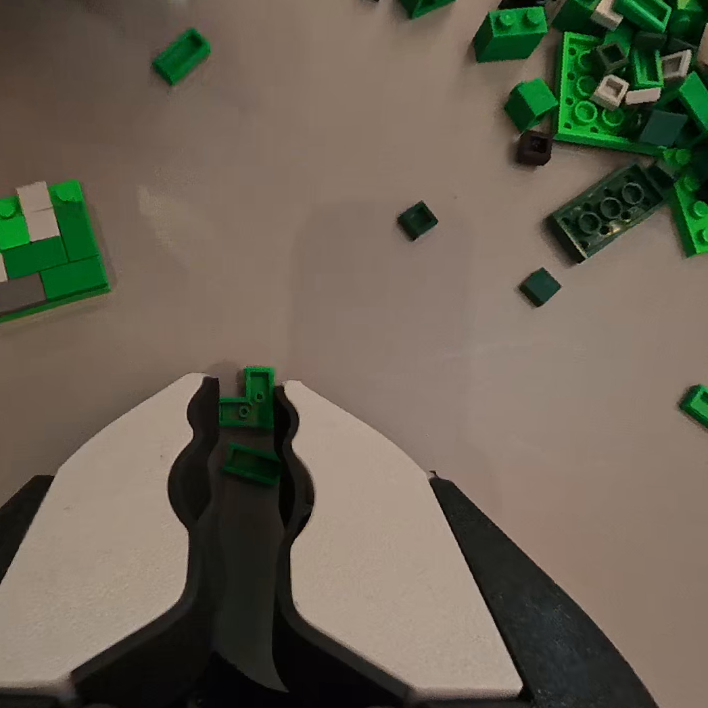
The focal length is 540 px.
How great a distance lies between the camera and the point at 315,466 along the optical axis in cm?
9.5

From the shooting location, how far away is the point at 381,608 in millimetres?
70

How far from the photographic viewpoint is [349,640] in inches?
2.55

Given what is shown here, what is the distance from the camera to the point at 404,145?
17.4 cm

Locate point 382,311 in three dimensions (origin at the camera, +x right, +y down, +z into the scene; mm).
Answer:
(6, -10, 160)

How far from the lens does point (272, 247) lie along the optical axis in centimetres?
15.7

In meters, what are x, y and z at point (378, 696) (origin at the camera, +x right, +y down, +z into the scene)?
(0.003, 0.041, 0.061)

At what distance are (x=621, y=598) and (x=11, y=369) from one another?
174 mm

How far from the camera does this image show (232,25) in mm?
170

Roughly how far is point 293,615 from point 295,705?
0.082m

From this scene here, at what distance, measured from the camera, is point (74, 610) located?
6.1cm

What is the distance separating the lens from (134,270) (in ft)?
0.476

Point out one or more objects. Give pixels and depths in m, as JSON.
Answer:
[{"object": "small green-and-grey assembly", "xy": [36, 251], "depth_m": 0.133}]
